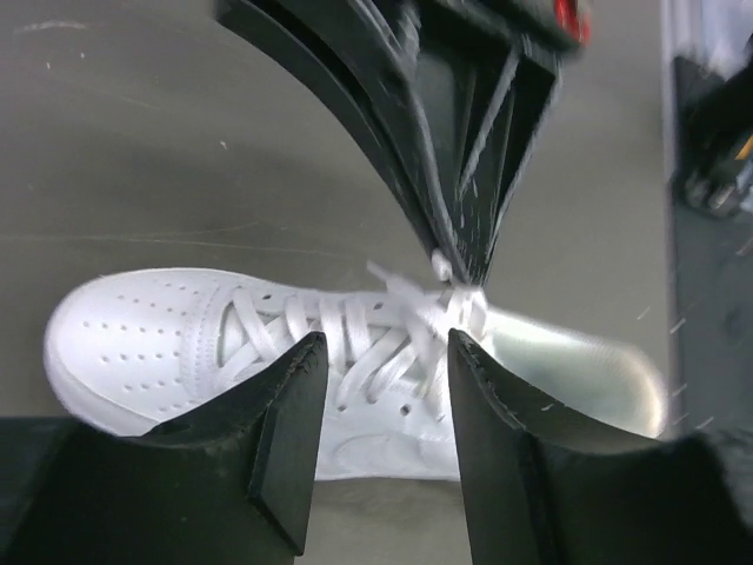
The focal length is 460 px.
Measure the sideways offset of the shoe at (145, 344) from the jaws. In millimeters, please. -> left 106 millimeters
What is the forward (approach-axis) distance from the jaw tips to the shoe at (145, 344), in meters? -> 0.026 meters
